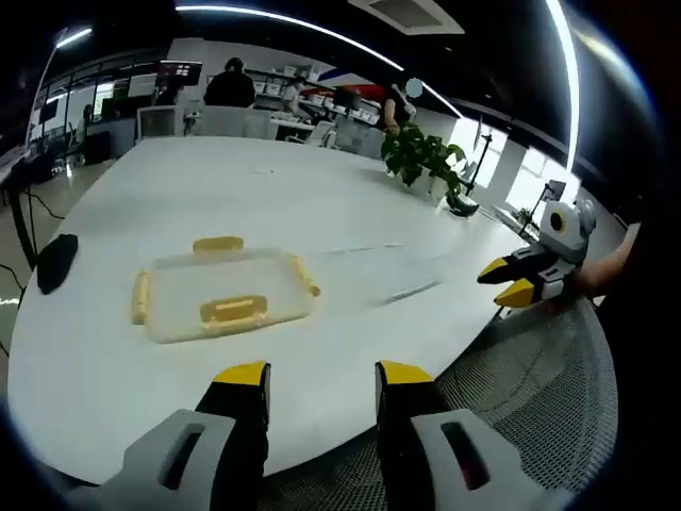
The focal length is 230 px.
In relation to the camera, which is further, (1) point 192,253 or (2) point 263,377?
(1) point 192,253

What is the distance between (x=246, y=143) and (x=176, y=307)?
2.976ft

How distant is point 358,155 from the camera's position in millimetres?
1327

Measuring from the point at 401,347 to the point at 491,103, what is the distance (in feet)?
19.795

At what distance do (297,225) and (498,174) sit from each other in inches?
237.80

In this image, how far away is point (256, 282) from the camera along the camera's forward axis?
243mm

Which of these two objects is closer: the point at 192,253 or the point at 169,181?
the point at 192,253

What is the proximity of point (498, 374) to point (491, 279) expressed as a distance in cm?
12.0

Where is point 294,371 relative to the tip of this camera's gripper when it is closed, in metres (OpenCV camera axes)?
(-0.030, 0.046, 0.048)

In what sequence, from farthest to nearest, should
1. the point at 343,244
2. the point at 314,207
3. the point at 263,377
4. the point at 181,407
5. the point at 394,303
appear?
the point at 314,207, the point at 343,244, the point at 394,303, the point at 181,407, the point at 263,377

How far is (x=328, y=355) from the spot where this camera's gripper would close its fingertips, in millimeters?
82

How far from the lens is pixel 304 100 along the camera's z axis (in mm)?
4522

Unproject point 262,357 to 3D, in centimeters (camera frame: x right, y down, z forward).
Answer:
(-6.1, 8.6, 17.3)

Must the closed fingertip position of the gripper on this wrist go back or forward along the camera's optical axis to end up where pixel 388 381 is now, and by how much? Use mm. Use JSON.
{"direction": "back", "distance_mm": 42}

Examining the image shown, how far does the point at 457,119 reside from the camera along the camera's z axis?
4654mm

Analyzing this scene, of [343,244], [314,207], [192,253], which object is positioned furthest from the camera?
[314,207]

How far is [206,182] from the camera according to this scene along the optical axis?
422 mm

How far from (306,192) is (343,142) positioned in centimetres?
189.5

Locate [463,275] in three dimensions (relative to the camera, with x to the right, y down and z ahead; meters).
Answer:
(0.273, 0.038, 0.415)

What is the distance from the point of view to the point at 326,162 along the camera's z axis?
0.881 meters

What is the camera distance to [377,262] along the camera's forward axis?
1.157 feet

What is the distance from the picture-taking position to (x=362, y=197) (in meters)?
0.603

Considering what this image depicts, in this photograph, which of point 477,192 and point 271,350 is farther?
point 477,192

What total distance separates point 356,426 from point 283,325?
0.117 m

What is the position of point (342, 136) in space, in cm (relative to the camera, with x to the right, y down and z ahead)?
(9.2, -123.9, 209.1)

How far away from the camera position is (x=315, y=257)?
316 millimetres

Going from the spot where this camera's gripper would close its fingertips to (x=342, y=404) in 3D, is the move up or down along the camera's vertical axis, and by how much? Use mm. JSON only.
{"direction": "down", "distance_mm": 71}
